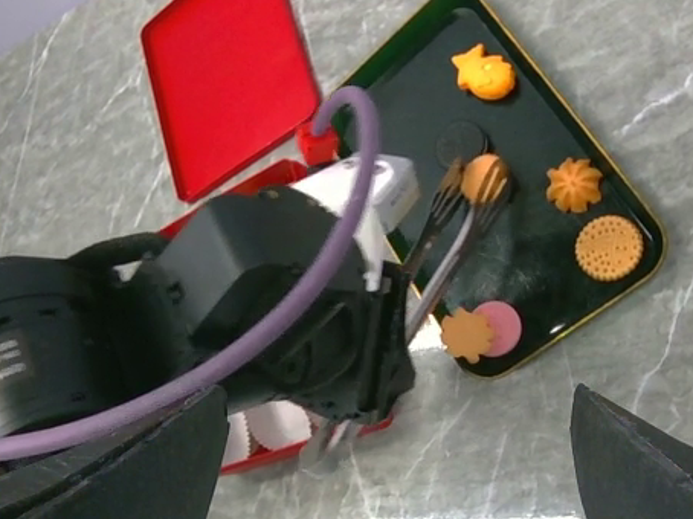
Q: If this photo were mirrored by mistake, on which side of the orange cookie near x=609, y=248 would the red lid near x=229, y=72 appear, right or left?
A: right
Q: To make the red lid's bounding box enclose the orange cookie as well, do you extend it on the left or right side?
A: right
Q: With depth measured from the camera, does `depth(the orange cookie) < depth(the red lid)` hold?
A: yes
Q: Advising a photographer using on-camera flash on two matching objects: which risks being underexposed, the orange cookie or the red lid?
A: the red lid
